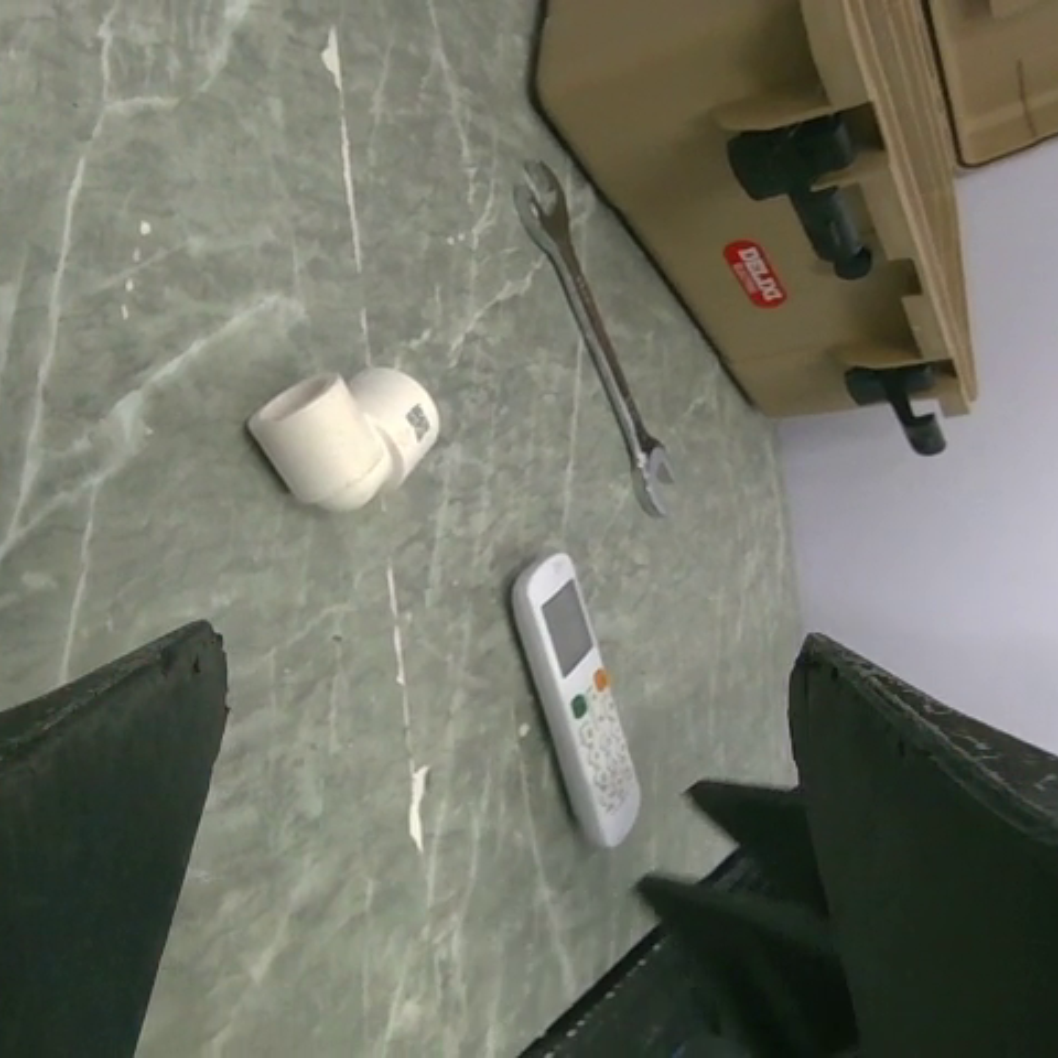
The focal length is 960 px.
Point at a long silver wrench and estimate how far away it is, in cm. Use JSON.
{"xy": [538, 192], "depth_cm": 51.3}
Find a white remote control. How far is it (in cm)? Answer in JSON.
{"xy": [545, 596], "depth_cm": 43.3}
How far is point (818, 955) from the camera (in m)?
0.307
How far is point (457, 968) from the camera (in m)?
0.376
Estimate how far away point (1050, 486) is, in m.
0.807
